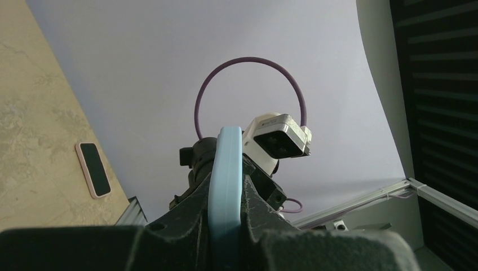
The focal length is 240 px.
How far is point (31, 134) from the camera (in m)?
0.495
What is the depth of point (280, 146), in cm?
26.1
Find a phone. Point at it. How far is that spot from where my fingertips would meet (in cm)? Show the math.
Where the fingertips would meet: pixel (229, 177), depth ≈ 14.8 cm
Phone: pixel (87, 149), depth ≈ 63.8 cm
Forward = object depth − fingertip depth = 63.8 − 14.8 = 49.0 cm
Right of the fingertips ≈ -40.6 cm
Down from the fingertips ≈ 0.8 cm
Total distance = √(forward² + right² + down²) = √(49.0² + (-40.6)² + 0.8²) = 63.6 cm
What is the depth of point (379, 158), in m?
0.860
